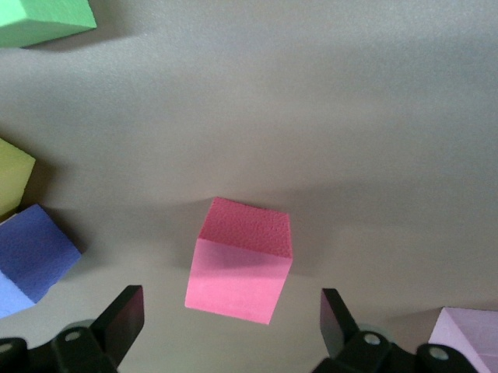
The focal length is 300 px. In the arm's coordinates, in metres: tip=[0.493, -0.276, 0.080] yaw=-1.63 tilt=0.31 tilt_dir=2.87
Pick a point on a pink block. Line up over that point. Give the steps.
Pink block: pixel (243, 254)
Going straight down, the gripper lands at: (238, 269)
Offset right in the image ≈ 0.003 m
Offset up in the image ≈ 0.012 m
Image right, in the arm's axes = (cos(yaw), sin(yaw)) = (cos(-1.63), sin(-1.63)) = (-0.059, -0.998)
Image up, in the arm's axes = (-sin(yaw), cos(yaw)) = (0.998, -0.059)
Move = offset right · image right + offset up · image up = 0.003 · (-0.059, -0.998) + 0.012 · (0.998, -0.059) = (0.012, -0.004) m
Target = tip + move = (0.493, -0.276) + (0.012, -0.004) = (0.505, -0.280) m
Distance to move = √(0.012² + (-0.004)²) = 0.013 m
Lined up to begin with (within 0.02 m)? 0.013 < 0.02, so yes
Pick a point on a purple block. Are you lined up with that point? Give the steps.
Purple block: pixel (39, 254)
Going straight down, the gripper lands at: (238, 269)
Offset right in the image ≈ -0.159 m
Offset up in the image ≈ -0.012 m (measured in the arm's xy plane; from this camera angle, the point appears above the landing spot)
Image right, in the arm's axes = (cos(yaw), sin(yaw)) = (cos(-1.63), sin(-1.63)) = (-0.059, -0.998)
Image up, in the arm's axes = (-sin(yaw), cos(yaw)) = (0.998, -0.059)
Move = offset right · image right + offset up · image up = -0.159 · (-0.059, -0.998) + (-0.012) · (0.998, -0.059) = (-0.003, 0.159) m
Target = tip + move = (0.493, -0.276) + (-0.003, 0.159) = (0.490, -0.117) m
Distance to move = √((-0.003)² + 0.159²) = 0.159 m
Lined up (within 0.02 m)? 0.159 ≥ 0.02, so no
